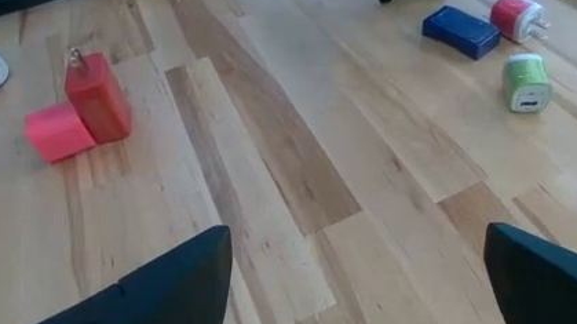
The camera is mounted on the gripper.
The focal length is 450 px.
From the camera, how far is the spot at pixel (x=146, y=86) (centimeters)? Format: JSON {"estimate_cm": 42.2}
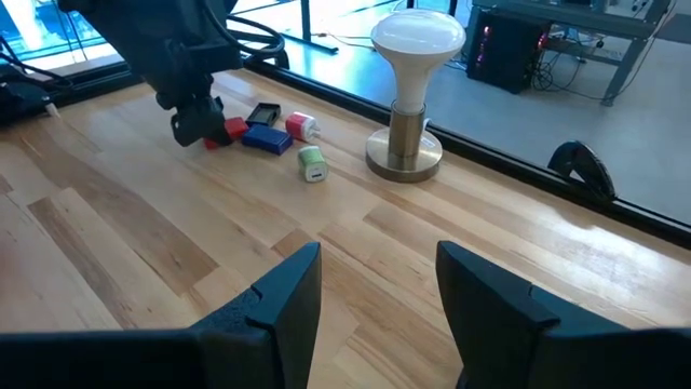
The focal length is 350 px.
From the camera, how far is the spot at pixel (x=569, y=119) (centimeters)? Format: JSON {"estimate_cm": 236.8}
